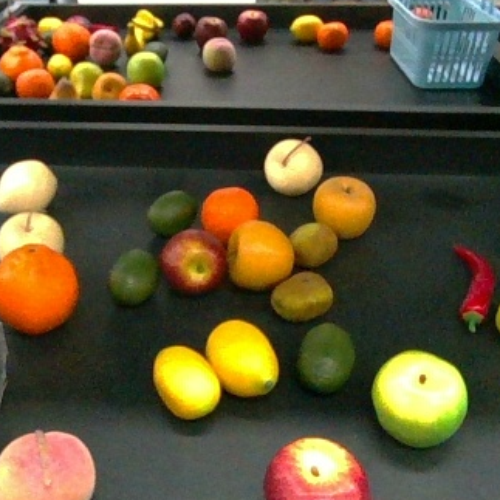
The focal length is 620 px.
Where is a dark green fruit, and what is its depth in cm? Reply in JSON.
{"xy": [327, 356], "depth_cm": 61.6}
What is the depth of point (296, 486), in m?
0.477
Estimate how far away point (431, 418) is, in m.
0.545
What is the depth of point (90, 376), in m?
0.652
